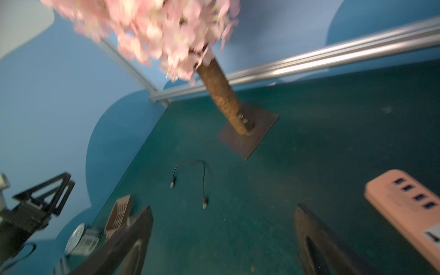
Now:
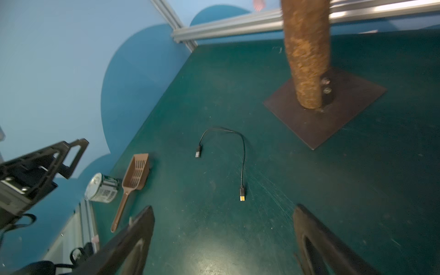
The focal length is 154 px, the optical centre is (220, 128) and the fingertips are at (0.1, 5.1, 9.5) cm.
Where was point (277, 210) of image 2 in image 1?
[227, 206]
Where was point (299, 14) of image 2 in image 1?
[211, 86]
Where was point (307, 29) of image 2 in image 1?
[217, 92]
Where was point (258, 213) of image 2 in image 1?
[215, 213]
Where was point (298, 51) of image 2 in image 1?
[218, 102]
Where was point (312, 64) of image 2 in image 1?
[228, 107]
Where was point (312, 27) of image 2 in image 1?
[219, 90]
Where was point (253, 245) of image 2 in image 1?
[213, 237]
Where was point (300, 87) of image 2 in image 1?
[230, 122]
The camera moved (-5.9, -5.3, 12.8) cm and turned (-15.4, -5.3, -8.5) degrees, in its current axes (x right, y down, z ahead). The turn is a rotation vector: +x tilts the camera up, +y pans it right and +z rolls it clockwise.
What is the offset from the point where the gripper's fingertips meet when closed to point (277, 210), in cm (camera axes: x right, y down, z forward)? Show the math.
In image 1: (227, 206)
Lens distortion: small
Corrected for the turn = (227, 206) rotated by (15.4, 5.3, 8.5) degrees = (232, 161)
Parallax in y = 161 − 210 = -49 px
Pixels from centre = 161 − 128 = 33 px
Depth = (focal length × move down − pixels from centre × move ahead) ÷ parallax = (154 × (-5.3) − 33 × 12.8) ÷ (-49) = (-816.2 − 422.4) ÷ (-49) = -1238.6 ÷ (-49) = 25.3 cm
Right of the camera ≈ 9.5 cm
Down from the camera ≈ 12.6 cm
From the fingertips = (right, down, depth) − fingertips = (9.5, 12.6, 25.3) − (0.1, 5.1, 9.5) = (9.4, 7.5, 15.8) cm
Between the fingers? no
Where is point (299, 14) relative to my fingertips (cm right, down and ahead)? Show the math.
In image 1: (211, 86)
Lens distortion: small
Corrected for the turn = (211, 86) rotated by (15.4, 5.3, 8.5) degrees = (235, 37)
Parallax in x = 235 − 299 = -64 px
Pixels from centre = 235 − 220 = 15 px
Depth = (focal length × move right − pixels from centre × move ahead) ÷ parallax = (154 × (-5.9) − 15 × 12.8) ÷ (-64) = (-908.6 − 192) ÷ (-64) = -1100.6 ÷ (-64) = 17.2 cm
Right of the camera ≈ 8.9 cm
Down from the camera ≈ -11.9 cm
From the fingertips = (right, down, depth) − fingertips = (8.9, -11.9, 17.2) − (0.1, 5.1, 9.5) = (8.8, -17.0, 7.7) cm
Between the fingers? no
